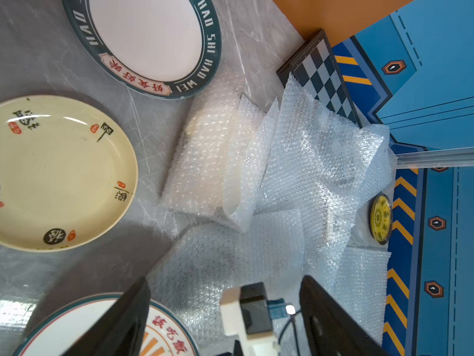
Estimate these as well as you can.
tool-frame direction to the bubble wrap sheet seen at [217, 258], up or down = down
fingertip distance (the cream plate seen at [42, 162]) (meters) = 0.236
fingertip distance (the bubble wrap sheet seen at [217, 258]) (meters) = 0.246
